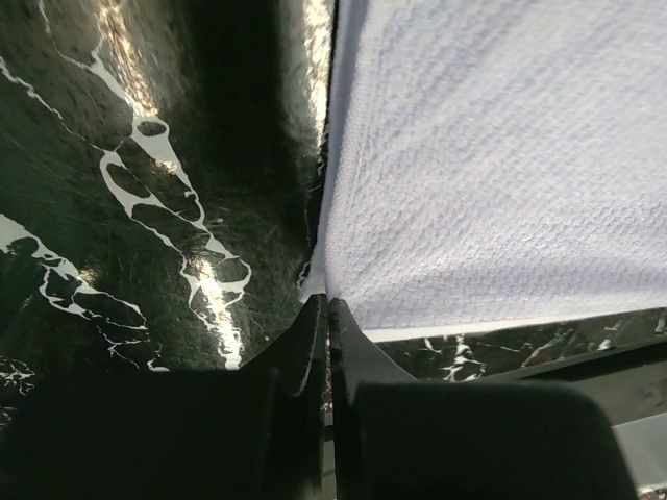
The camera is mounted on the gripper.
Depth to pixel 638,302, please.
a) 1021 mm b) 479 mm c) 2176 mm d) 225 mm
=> d) 225 mm
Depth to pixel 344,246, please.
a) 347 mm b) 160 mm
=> b) 160 mm
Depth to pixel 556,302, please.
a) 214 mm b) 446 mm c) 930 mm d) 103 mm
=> a) 214 mm
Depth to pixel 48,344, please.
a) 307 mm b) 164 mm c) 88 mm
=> b) 164 mm
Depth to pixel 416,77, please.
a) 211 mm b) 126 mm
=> b) 126 mm
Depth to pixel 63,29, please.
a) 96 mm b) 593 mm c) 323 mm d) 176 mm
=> a) 96 mm
